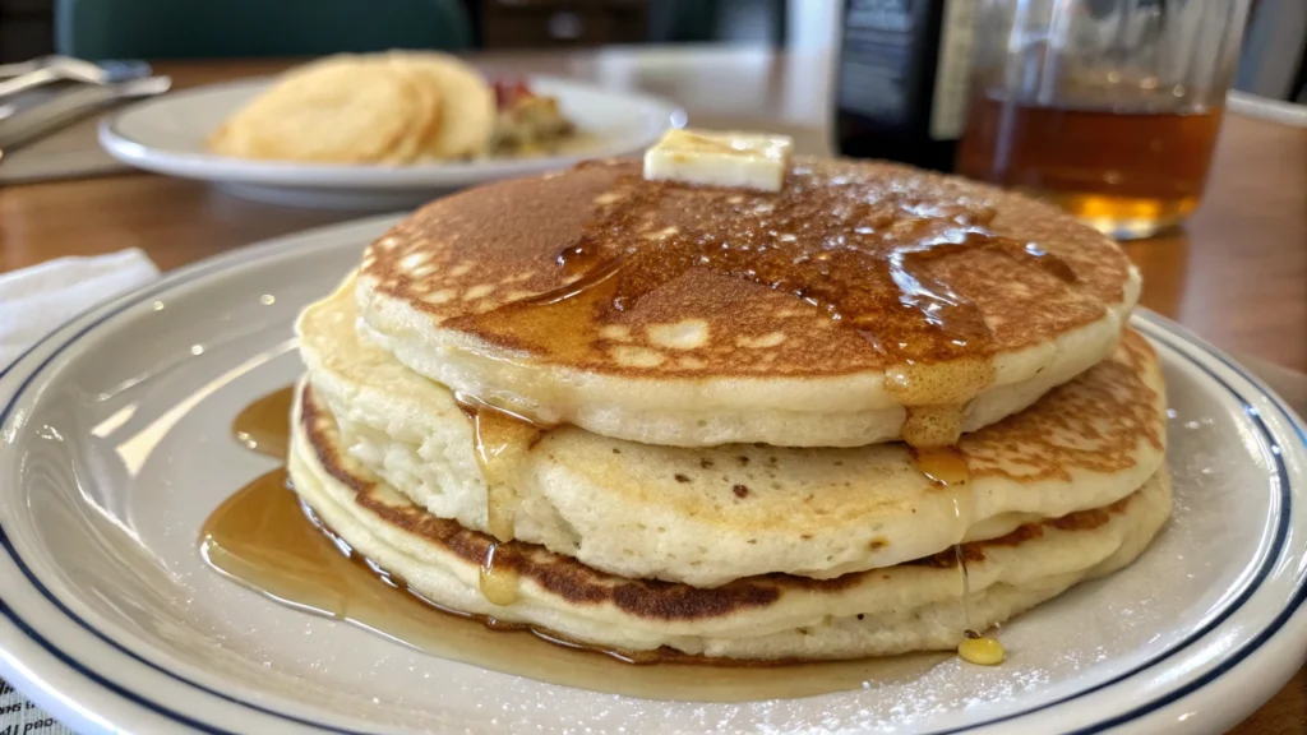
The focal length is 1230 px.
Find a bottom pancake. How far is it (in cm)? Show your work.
Location: (726, 608)
Endpoints: (295, 489), (1120, 568)
Size in pixels = √((1120 − 295)² + (568 − 489)²) = 829 px
Real size ≈ 13.6 cm
Depth = focal length × real size / size in pixels = 1230 × 13.6 / 829 = 20.2 cm
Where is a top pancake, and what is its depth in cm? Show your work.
Location: (749, 301)
Endpoints: (358, 296), (1131, 306)
Size in pixels = √((1131 − 358)² + (306 − 296)²) = 773 px
Real size ≈ 13.6 cm
Depth = focal length × real size / size in pixels = 1230 × 13.6 / 773 = 21.6 cm
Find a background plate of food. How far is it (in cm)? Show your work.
Location: (378, 132)
Endpoints: (100, 139), (684, 115)
Size in pixels = √((684 − 100)² + (139 − 115)²) = 584 px
Real size ≈ 20.3 cm
Depth = focal length × real size / size in pixels = 1230 × 20.3 / 584 = 42.8 cm
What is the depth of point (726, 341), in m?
0.204
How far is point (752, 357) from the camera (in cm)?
19.9
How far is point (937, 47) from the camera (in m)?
0.381
